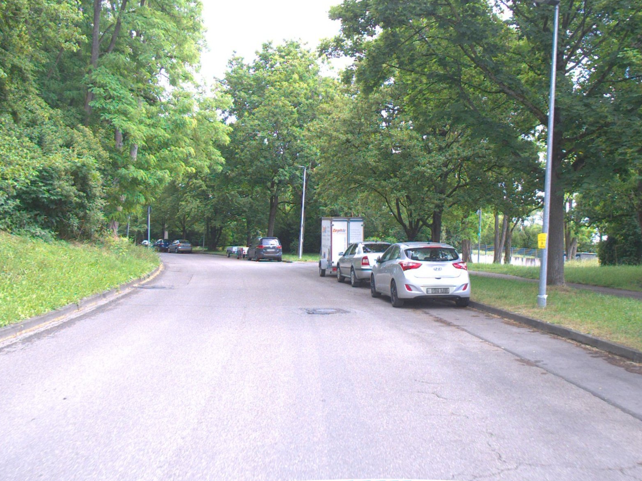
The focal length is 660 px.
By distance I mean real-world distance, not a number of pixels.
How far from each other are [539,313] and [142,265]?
595 inches

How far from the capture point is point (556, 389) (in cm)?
695

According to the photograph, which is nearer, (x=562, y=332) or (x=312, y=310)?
(x=562, y=332)

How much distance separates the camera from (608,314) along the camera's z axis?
11.9 metres

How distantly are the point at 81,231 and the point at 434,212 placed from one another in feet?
47.0

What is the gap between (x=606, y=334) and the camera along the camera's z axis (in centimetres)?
983

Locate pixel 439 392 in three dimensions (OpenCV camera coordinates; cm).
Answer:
(122, 149, 678)

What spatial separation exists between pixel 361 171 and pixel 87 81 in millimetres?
11455

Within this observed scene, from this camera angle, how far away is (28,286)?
1352 cm

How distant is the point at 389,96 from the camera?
944 inches

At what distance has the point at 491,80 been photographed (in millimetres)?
16479

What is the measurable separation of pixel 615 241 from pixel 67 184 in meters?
31.8

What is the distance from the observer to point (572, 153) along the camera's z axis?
16.8m

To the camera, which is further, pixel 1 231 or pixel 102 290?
pixel 1 231

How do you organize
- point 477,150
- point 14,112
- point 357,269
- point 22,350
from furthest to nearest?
point 477,150 → point 357,269 → point 14,112 → point 22,350

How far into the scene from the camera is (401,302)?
1517cm

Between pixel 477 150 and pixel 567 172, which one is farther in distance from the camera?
pixel 477 150

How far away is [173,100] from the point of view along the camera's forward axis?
26910 millimetres

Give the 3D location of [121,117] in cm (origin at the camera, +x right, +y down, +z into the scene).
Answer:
(-731, -432, 2464)

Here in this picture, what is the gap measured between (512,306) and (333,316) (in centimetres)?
383

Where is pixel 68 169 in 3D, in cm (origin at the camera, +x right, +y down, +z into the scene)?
(-783, -210, 2096)

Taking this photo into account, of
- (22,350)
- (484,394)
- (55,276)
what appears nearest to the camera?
(484,394)

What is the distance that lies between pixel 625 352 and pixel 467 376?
8.87 feet
